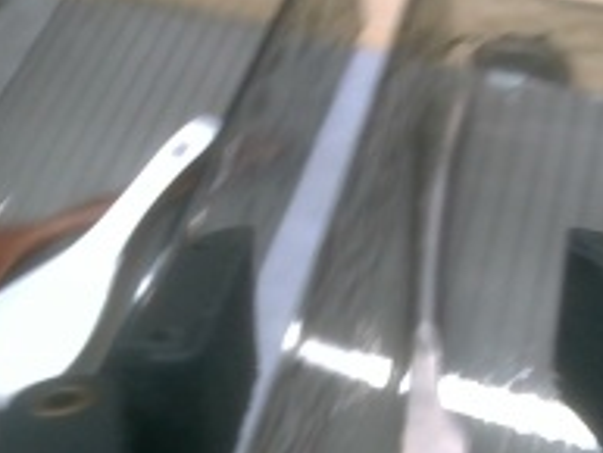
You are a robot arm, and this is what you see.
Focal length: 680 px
Operator: Depth reading at point (542,326)? Use a full sentence.
Robot: Point (542,326) is at a depth of 23.7 cm.
Operator: Camera-to-point (135,42) range? Use a full sentence.
Robot: The estimated depth of point (135,42) from the camera is 32.2 cm.
Operator: Determine whether point (67,310) is positioned at a distance of less than 10 cm from the camera.
Robot: No
Operator: Give me the range from the camera to point (488,270). Use a full sentence.
Robot: Point (488,270) lies at roughly 24.8 cm from the camera.
Operator: Estimate how far point (542,326) lies from point (329,376) in the physical scene. Use a full sentence.
Robot: distance from point (329,376) to point (542,326) is roughly 7.8 cm
Operator: From where this photo was taken, how far away is point (451,323)? Use a full sentence.
Robot: The camera's distance to point (451,323) comes out to 24.2 cm.
Operator: How far from point (451,323) is point (135,42)? Use a full sentence.
Robot: The real-world distance between point (135,42) and point (451,323) is approximately 19.5 cm.
